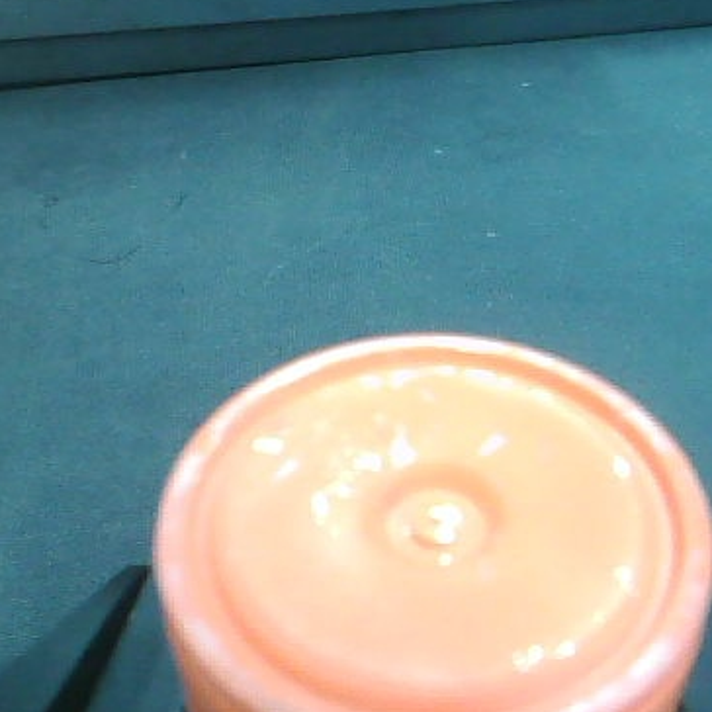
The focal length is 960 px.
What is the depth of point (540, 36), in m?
0.863
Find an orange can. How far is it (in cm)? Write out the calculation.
Pixel: (437, 548)
Edge pixels: (163, 598), (711, 598)
Apparent size = 711 − 163 = 548 px
Actual size ≈ 4.7 cm
Distance = focal length × actual size / apparent size = 960 × 4.7 / 548 = 8.2 cm
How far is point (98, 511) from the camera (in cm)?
48.8
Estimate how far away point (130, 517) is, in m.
0.484
